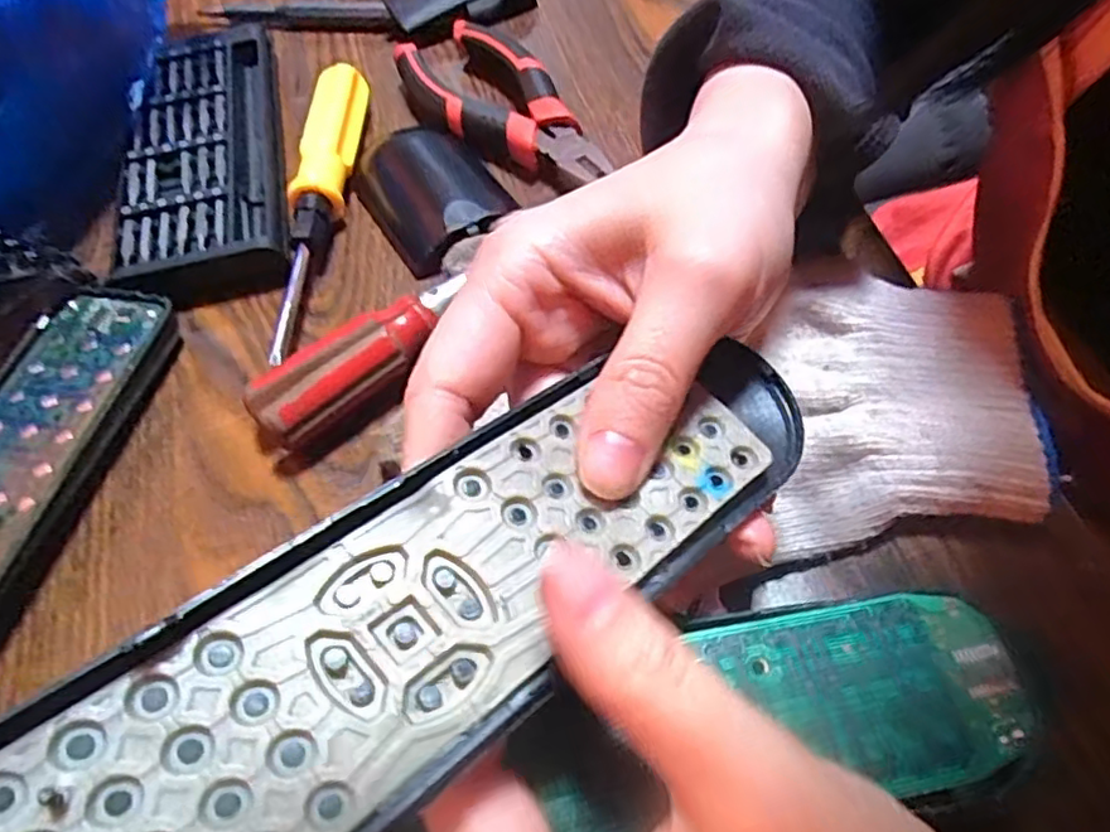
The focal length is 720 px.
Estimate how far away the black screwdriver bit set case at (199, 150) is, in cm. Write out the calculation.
Edge pixels: (199, 32), (199, 304)
Physical size parallel to the image plane ≈ 11.2 cm
Size in pixels = 304 − 32 = 272 px
Distance from the camera = focal length × physical size / size in pixels = 720 × 11.2 / 272 = 29.6 cm
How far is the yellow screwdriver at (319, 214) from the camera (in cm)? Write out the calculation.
Edge pixels: (349, 65), (273, 368)
Physical size parallel to the image plane ≈ 12.0 cm
Size in pixels = √((349 − 273)² + (368 − 65)²) = 312 px
Distance from the camera = focal length × physical size / size in pixels = 720 × 12.0 / 312 = 27.7 cm
